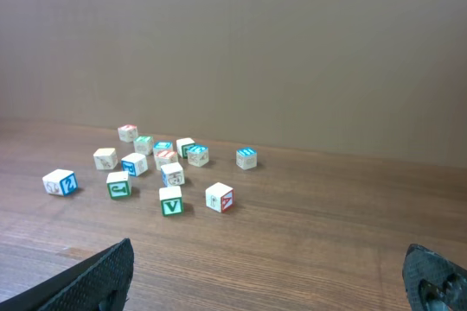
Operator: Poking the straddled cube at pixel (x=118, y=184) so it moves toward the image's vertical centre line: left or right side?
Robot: left
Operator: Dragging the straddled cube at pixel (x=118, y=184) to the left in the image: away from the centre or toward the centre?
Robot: away from the centre
